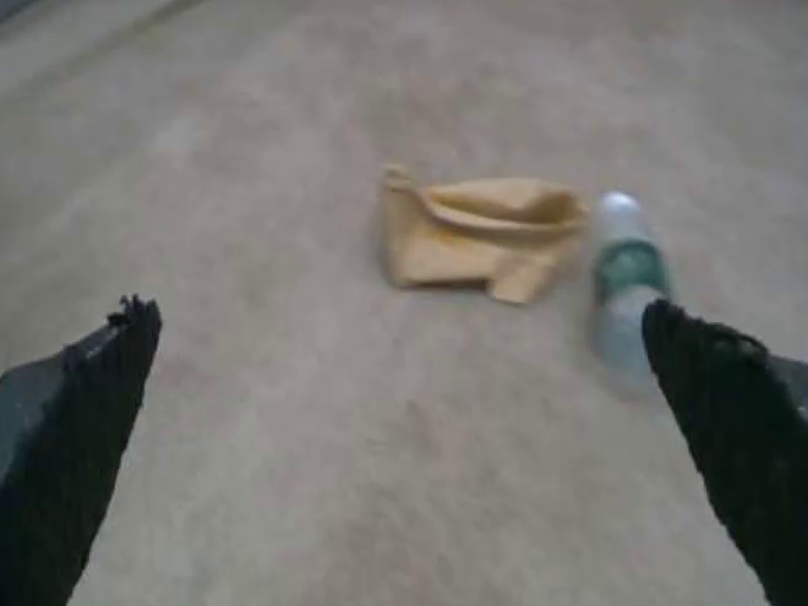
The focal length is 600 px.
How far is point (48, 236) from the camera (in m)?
0.561
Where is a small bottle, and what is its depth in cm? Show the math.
Position in the image: (629, 262)
Edge pixels: (629, 195), (634, 375)
Size in pixels = √((634 - 629)² + (375 - 195)²) = 180 px
Real size ≈ 14.9 cm
Distance from the camera = focal length · real size / size in pixels = 600 · 14.9 / 180 = 49.7 cm
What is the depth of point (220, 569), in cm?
37.1
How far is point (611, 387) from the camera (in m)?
0.483
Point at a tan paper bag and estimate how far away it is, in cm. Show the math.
Position in the image: (502, 234)
Edge pixels: (384, 228), (576, 246)
Size in pixels = √((576 - 384)² + (246 - 228)²) = 193 px
Real size ≈ 17.6 cm
Distance from the camera = focal length · real size / size in pixels = 600 · 17.6 / 193 = 54.7 cm
